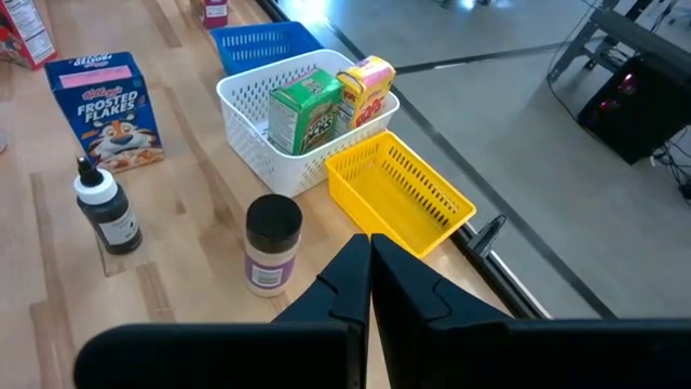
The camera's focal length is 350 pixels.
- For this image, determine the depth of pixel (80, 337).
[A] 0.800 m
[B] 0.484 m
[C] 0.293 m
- [C] 0.293 m
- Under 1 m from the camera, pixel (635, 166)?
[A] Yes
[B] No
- [B] No
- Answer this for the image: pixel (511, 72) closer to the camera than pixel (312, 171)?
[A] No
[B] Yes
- [A] No
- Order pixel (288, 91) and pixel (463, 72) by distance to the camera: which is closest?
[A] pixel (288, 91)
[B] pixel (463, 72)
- [A] pixel (288, 91)
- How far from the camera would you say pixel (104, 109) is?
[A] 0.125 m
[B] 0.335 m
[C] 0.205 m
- [B] 0.335 m
